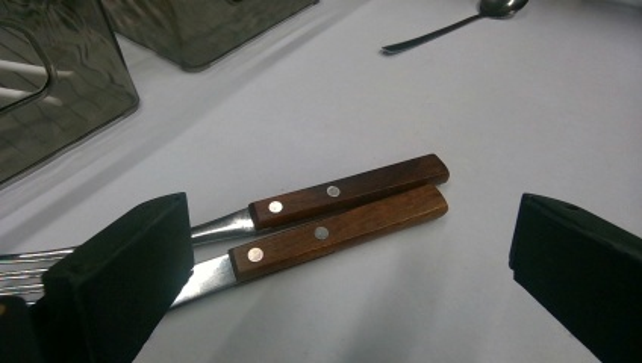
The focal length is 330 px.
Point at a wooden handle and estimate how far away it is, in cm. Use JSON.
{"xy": [306, 242], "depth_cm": 13.3}
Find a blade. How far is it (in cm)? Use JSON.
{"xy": [212, 277], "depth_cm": 12.6}
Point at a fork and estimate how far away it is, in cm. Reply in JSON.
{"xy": [277, 212], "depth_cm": 14.0}
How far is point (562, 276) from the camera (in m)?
0.07
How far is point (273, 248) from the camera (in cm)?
13.0
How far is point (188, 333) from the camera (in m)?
0.12
